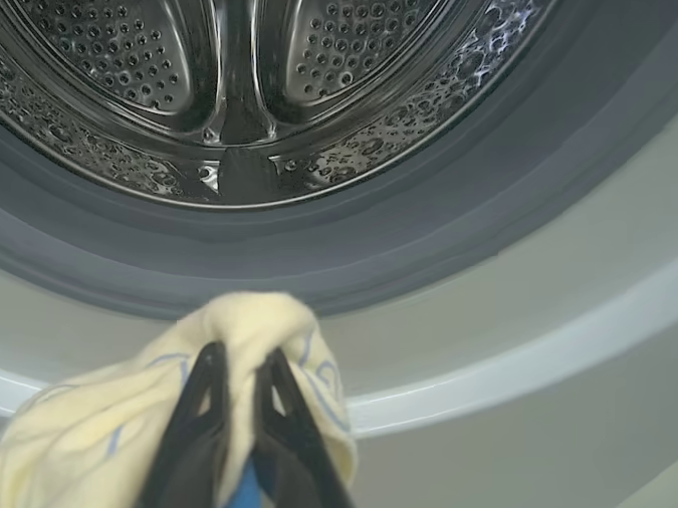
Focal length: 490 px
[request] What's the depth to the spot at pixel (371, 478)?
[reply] 308 mm
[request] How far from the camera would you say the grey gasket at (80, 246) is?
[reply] 192 mm
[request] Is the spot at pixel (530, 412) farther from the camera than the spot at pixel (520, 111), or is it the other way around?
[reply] The spot at pixel (530, 412)
